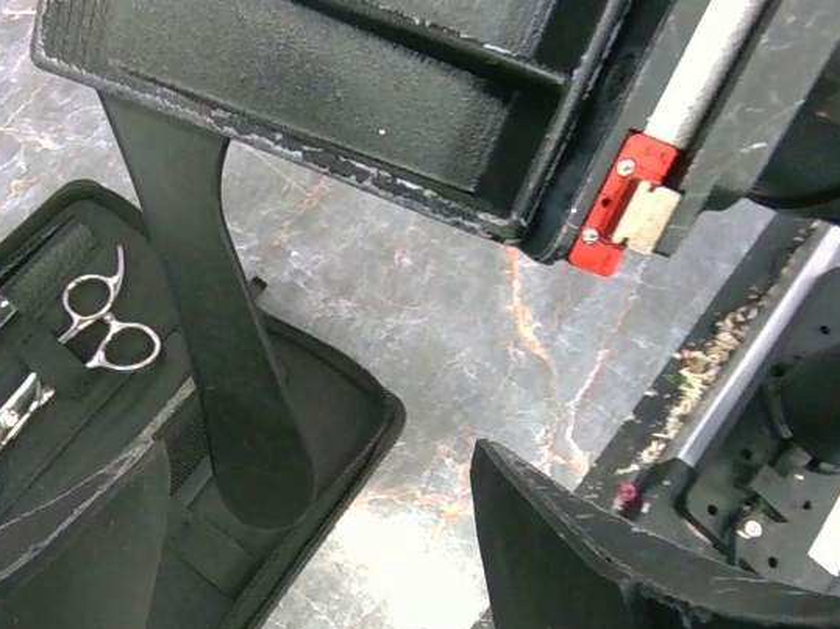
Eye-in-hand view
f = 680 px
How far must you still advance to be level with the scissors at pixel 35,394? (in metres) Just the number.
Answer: 0.111
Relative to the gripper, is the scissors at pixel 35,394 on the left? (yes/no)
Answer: Yes
